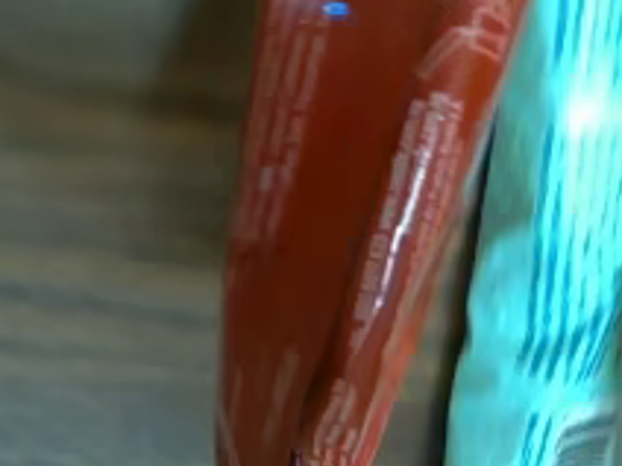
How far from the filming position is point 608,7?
135mm

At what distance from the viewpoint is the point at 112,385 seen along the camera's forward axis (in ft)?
0.516

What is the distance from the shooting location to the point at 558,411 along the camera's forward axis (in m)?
0.149

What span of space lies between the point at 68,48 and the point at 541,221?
7.6 centimetres

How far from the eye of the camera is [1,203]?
0.486 feet

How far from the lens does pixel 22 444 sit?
156 mm

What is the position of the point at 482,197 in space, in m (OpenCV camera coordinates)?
(0.029, -0.006, 0.160)

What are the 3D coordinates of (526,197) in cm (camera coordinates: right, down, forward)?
(3.2, -0.5, 14.4)

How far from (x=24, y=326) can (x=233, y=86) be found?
0.168ft

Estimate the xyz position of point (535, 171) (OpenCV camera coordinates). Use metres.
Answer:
(0.033, -0.009, 0.142)

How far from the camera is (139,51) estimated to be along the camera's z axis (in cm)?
14.8

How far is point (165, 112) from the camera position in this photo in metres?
0.150

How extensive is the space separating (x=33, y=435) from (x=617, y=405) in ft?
0.308

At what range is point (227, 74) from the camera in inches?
5.94

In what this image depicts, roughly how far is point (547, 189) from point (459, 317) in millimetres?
33

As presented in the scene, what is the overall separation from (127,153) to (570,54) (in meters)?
0.069

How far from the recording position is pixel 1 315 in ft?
0.497

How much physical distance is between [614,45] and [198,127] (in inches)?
2.52
